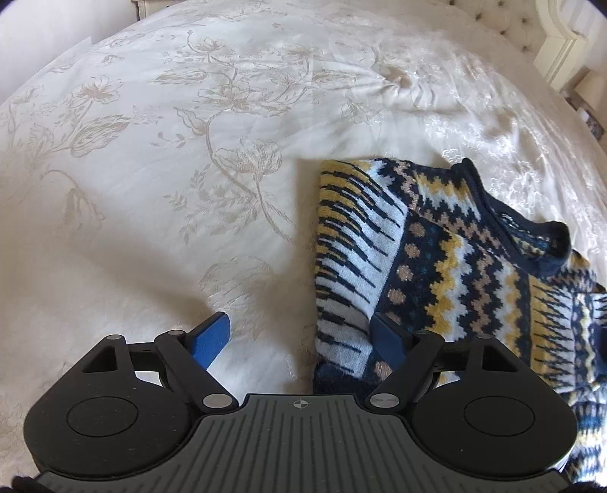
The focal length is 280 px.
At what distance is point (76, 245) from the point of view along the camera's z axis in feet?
0.450

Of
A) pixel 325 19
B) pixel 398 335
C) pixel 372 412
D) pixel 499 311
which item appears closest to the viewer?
pixel 372 412

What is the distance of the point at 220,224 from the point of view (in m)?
0.178

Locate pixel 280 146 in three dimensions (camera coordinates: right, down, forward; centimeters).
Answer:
(-1.6, -8.8, 22.0)

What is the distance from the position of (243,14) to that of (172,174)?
0.427 meters

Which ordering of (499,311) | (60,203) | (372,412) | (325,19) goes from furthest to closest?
(325,19), (499,311), (60,203), (372,412)

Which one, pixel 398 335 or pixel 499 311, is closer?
pixel 398 335

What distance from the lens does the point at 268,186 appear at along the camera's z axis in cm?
19.8

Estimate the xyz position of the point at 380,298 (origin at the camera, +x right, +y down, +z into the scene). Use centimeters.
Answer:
(5.1, 2.8, 17.2)

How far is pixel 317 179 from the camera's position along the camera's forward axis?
0.210 meters

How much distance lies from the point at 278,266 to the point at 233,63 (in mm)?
272

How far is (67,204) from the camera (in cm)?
14.3

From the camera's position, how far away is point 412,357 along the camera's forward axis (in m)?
0.082

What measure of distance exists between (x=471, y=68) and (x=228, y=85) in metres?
0.663

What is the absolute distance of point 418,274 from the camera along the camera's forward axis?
7.29 inches

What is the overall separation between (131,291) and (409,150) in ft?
0.868

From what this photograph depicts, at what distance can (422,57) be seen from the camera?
43.4cm

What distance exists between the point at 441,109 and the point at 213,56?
316 mm

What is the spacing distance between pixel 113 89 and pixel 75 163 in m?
0.115

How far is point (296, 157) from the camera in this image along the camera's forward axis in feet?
0.713

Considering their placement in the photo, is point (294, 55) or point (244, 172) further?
point (294, 55)

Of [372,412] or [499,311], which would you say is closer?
[372,412]

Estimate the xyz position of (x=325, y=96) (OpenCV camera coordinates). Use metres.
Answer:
(0.027, -0.170, 0.270)
